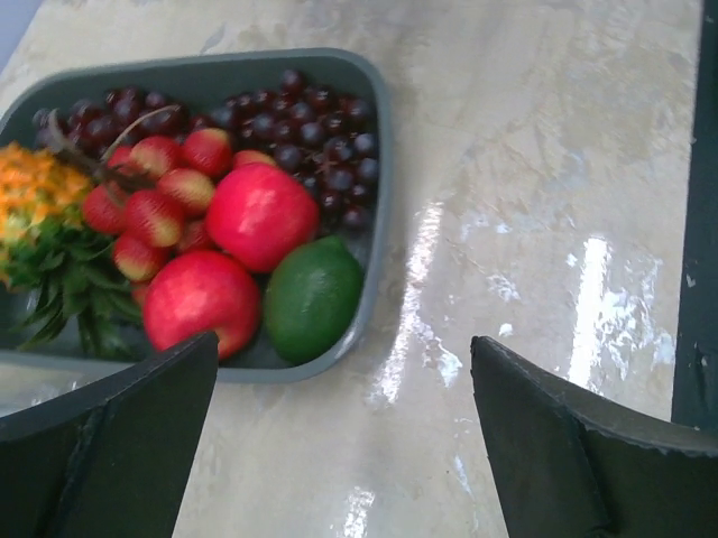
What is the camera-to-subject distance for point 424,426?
29.9 centimetres

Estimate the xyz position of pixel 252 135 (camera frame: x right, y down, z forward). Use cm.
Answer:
(-9.5, -11.6, 36.6)

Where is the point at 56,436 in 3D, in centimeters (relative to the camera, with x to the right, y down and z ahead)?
(-4.8, 2.6, 6.7)

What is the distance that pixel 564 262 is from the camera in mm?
315

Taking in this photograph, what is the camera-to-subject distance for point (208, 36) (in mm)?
453

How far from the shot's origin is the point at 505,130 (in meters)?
0.356

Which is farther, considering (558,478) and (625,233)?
(625,233)

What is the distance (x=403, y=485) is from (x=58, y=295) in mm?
274

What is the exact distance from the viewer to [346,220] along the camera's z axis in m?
0.328

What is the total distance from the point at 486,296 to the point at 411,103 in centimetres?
18.3

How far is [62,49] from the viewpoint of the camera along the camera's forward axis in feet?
1.610

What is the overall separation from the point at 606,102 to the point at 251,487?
0.399 metres

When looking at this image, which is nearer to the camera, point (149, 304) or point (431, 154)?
point (149, 304)

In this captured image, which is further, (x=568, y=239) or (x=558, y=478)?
(x=568, y=239)

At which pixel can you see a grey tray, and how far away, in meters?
(386, 168), 0.294 meters

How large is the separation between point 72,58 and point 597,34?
1.766ft

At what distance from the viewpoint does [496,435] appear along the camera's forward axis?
0.387 feet

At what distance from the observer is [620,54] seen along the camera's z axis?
0.357m
